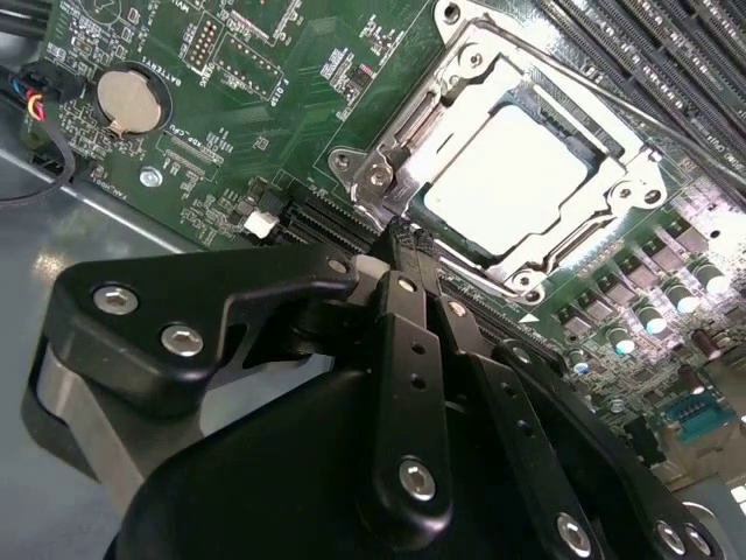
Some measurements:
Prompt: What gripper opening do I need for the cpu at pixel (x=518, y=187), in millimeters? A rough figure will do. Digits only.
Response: 43

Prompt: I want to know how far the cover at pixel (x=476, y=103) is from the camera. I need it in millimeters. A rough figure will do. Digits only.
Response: 139

